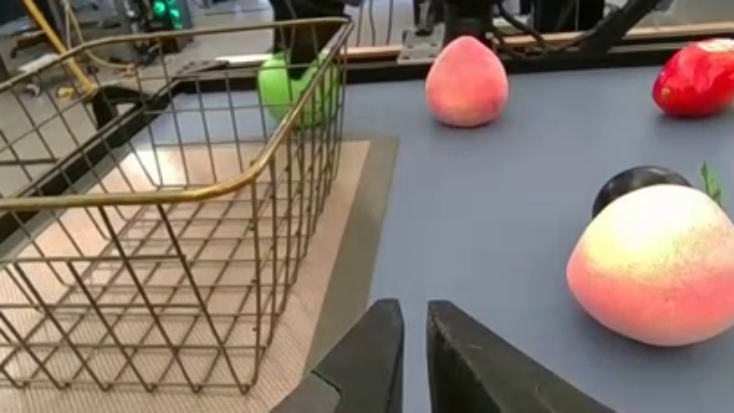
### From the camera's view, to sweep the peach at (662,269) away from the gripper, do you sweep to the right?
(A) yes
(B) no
(A) yes

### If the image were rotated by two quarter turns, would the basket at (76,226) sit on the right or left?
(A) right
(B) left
(A) right

